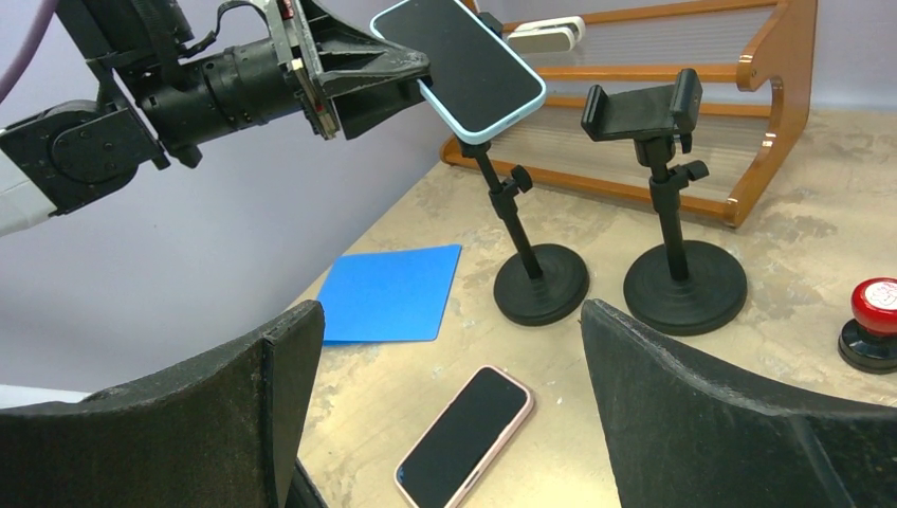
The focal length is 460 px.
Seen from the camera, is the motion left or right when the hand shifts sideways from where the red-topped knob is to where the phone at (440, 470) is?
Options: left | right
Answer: left
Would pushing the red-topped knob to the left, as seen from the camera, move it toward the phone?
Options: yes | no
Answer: yes
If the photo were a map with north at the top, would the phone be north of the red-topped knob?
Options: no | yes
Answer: no
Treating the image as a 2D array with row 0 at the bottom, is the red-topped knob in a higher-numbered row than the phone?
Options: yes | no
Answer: yes
